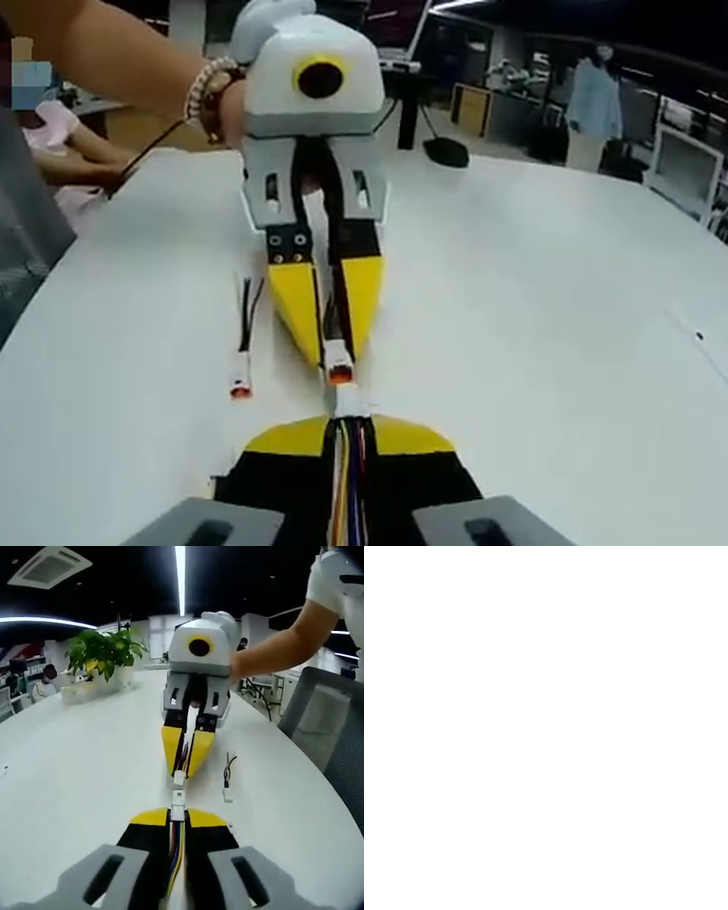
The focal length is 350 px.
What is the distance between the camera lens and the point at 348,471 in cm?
10.6

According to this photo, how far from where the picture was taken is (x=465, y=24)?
4281 mm

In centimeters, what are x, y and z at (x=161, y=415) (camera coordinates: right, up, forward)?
(-9.9, -7.1, 14.3)

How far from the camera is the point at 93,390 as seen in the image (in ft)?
0.470

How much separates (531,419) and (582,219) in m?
0.375

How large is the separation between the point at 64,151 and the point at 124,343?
87.4 centimetres

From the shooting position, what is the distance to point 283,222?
17.8cm

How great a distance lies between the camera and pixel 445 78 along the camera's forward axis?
4635mm

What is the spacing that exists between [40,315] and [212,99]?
21.0cm

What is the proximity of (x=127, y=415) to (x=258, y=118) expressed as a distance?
166 mm

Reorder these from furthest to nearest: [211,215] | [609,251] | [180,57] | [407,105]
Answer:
[407,105] > [609,251] > [211,215] > [180,57]

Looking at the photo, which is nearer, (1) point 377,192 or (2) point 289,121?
(2) point 289,121

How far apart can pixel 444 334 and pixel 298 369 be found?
93 mm

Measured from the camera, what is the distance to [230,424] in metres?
0.148

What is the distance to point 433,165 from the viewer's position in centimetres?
52.5

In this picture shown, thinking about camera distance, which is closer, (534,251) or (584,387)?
(584,387)

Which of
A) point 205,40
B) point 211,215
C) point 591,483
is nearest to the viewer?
point 591,483

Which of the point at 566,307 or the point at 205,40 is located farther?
the point at 205,40

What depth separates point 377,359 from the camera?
0.638 feet

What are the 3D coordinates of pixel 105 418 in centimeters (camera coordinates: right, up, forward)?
(-12.9, -7.6, 13.2)

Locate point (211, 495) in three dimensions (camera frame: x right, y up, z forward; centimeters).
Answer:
(-6.2, -9.3, 11.5)

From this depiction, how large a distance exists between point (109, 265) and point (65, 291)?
4.6cm

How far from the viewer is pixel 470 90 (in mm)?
4174
